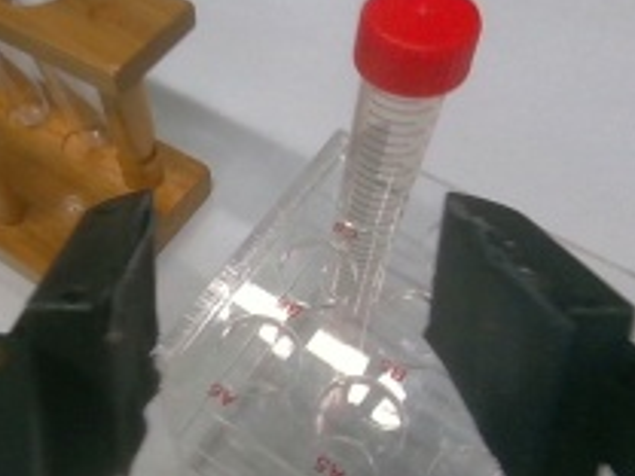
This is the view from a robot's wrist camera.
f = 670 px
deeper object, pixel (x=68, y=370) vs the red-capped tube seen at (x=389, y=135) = red-capped tube seen at (x=389, y=135)
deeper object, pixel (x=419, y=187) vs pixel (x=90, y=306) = pixel (x=419, y=187)
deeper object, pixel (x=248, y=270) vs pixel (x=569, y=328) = pixel (x=248, y=270)
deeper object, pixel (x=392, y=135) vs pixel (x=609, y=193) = pixel (x=609, y=193)
